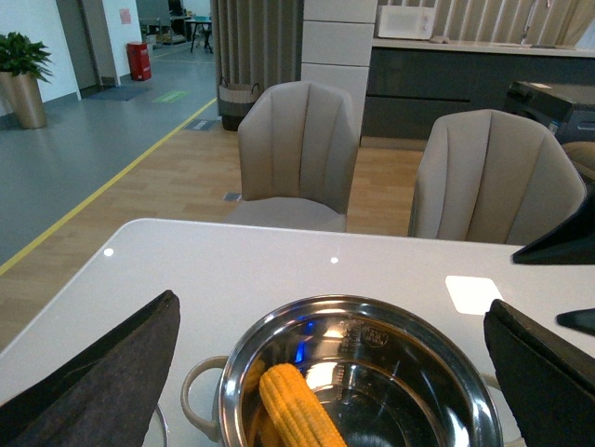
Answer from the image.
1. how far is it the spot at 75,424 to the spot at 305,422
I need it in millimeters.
Roughly 303 millimeters.
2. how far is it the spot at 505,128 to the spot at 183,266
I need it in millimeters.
Roughly 978 millimeters.
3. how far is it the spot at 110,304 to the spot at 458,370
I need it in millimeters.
Roughly 533 millimeters.
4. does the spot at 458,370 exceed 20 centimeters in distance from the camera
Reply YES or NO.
YES.
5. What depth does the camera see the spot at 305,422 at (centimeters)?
Roughly 32.7 centimeters.
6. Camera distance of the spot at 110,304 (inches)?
Roughly 24.1 inches.
